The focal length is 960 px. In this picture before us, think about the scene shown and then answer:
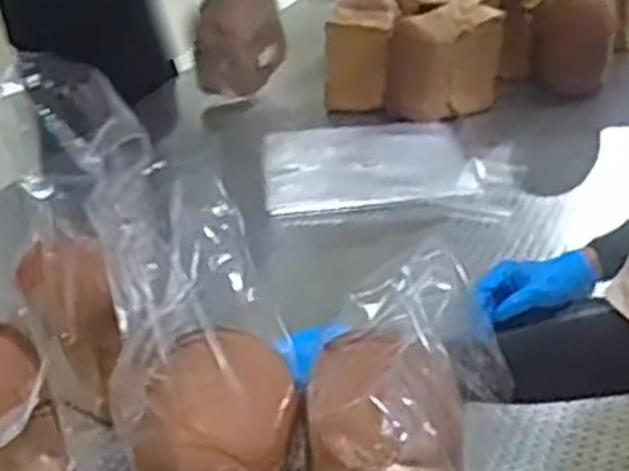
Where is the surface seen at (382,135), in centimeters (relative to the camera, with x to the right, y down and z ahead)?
(11.4, -17.0, 166.5)

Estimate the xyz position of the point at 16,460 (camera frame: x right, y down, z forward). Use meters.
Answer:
(-0.283, 0.214, 0.896)

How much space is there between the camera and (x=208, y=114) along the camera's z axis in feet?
6.17

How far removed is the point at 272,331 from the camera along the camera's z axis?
2.890ft

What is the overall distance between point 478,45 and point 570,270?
0.63 meters

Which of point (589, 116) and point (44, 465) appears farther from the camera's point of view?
point (589, 116)

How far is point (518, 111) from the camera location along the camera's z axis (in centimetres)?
168.7

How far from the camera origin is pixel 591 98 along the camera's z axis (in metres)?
1.68

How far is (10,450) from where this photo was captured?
2.931 ft

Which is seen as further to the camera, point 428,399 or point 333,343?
point 333,343

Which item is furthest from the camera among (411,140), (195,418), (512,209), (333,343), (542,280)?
(411,140)

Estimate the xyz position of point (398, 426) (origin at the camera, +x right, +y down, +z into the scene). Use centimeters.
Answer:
(5.9, 13.6, 68.8)

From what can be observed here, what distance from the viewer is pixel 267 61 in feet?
5.96

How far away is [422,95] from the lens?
170.0 centimetres

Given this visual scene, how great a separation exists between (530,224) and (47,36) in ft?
3.18

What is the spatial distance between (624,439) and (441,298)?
0.869ft

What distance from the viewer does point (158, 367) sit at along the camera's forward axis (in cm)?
69.3

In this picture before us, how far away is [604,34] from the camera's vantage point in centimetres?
177.1

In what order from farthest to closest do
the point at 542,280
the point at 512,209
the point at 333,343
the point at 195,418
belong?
the point at 512,209 → the point at 542,280 → the point at 333,343 → the point at 195,418

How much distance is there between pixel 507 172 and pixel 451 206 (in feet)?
0.42

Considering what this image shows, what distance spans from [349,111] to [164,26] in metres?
0.41

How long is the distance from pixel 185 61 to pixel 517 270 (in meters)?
0.97

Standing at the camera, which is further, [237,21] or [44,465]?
[237,21]
